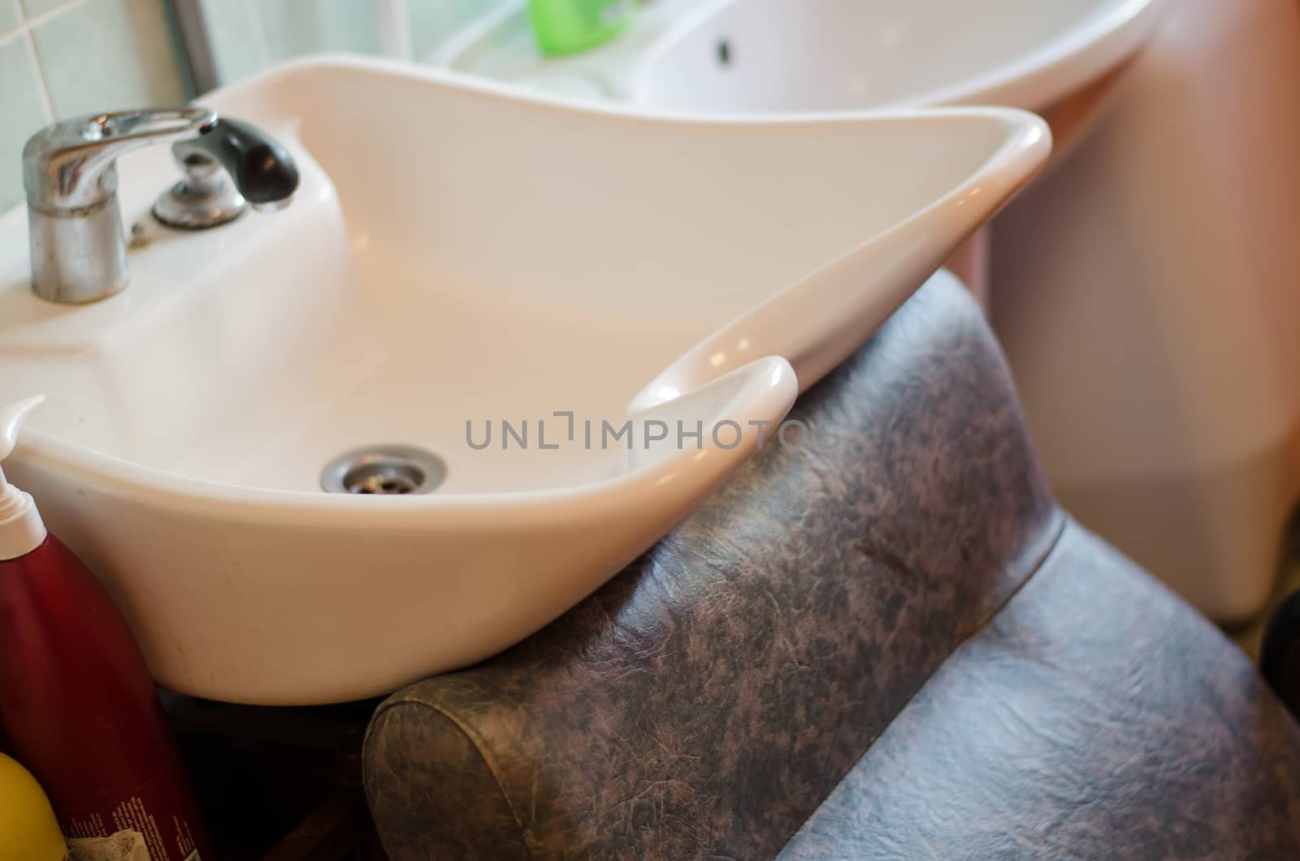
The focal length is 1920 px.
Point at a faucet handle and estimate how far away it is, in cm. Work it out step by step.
Pixel: (95, 151)
Endpoints: (25, 185), (210, 110)
Size in the image = sqrt((210 - 25)^2 + (185 - 110)^2) = 200 px
Real size ≈ 10.8 cm
Distance = focal length * real size / size in the image = 1920 * 10.8 / 200 = 103.7 cm
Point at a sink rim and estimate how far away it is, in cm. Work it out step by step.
Pixel: (491, 499)
Endpoints: (23, 460), (1014, 110)
Size in the image = sqrt((1014 - 23)^2 + (460 - 110)^2) = 1051 px
Real size ≈ 51.4 cm
Distance = focal length * real size / size in the image = 1920 * 51.4 / 1051 = 93.9 cm
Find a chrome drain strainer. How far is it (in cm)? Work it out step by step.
Pixel: (385, 471)
Endpoints: (322, 473), (446, 469)
Size in the image = sqrt((446 - 322)^2 + (473 - 469)^2) = 124 px
Real size ≈ 7.6 cm
Distance = focal length * real size / size in the image = 1920 * 7.6 / 124 = 117.7 cm
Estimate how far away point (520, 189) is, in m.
1.27
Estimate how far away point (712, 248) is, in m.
1.23
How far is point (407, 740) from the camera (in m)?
0.98
